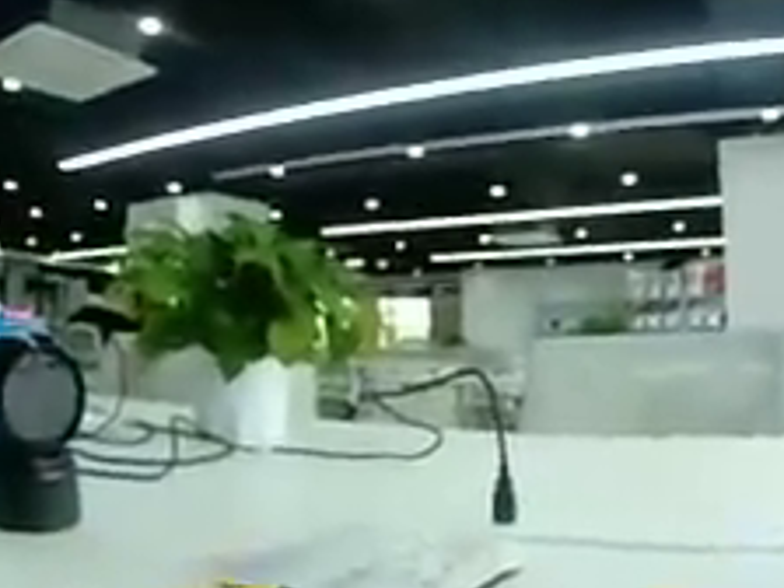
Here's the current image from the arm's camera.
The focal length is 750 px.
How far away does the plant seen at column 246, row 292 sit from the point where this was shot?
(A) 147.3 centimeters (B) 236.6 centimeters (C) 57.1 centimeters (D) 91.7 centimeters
(D)
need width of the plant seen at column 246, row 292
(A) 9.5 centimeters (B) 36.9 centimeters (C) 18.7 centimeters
(C)
